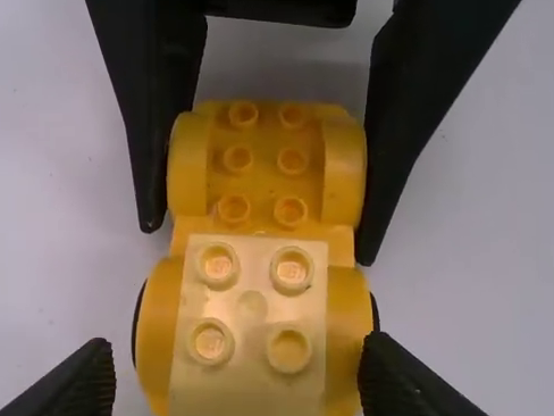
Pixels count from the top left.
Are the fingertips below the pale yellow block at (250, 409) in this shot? no
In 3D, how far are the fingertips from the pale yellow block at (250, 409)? about 0.010 m
